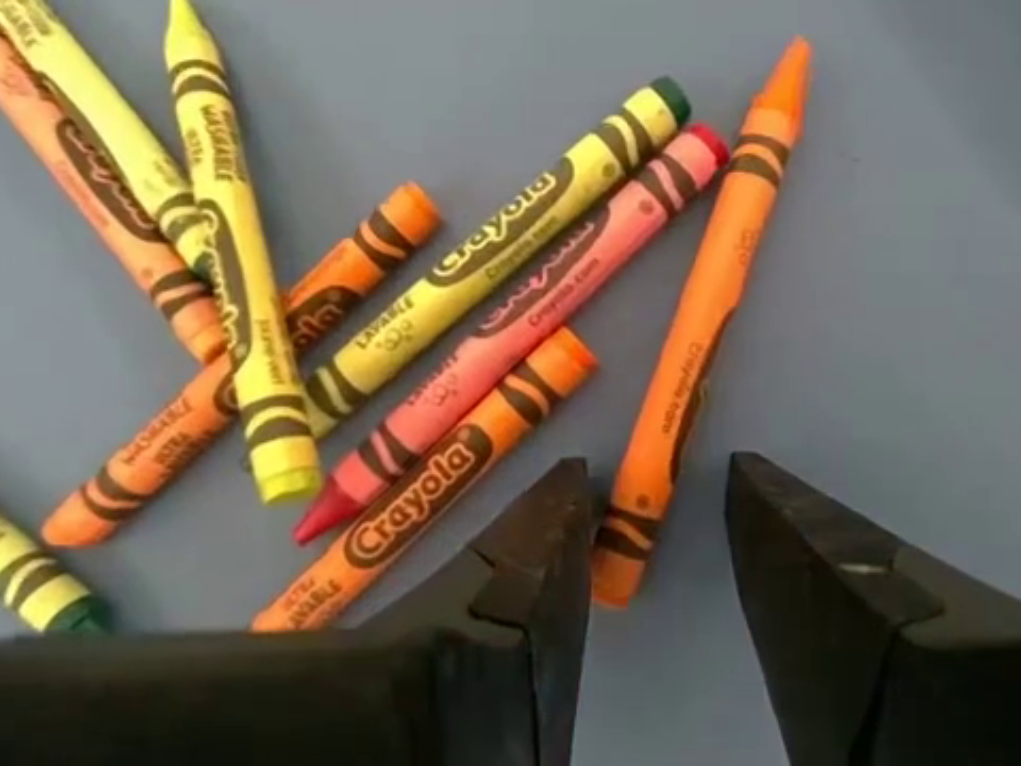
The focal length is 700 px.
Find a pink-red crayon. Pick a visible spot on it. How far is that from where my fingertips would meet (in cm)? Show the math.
Where the fingertips would meet: pixel (660, 500), depth ≈ 10.9 cm
Pink-red crayon: pixel (615, 232), depth ≈ 10.8 cm
Ahead = object depth - fingertip depth = 10.8 - 10.9 = -0.1 cm
Right of the fingertips ≈ -0.7 cm
Down from the fingertips ≈ -4.1 cm
Distance = sqrt(ahead^2 + right^2 + down^2) = sqrt((-0.1)^2 + (-0.7)^2 + (-4.1)^2) = 4.2 cm
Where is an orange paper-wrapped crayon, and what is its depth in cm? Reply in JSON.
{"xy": [364, 256], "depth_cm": 11.0}
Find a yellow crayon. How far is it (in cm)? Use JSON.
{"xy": [52, 52], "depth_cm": 11.6}
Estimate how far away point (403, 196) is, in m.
0.110
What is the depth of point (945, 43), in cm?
11.0
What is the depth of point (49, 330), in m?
0.120
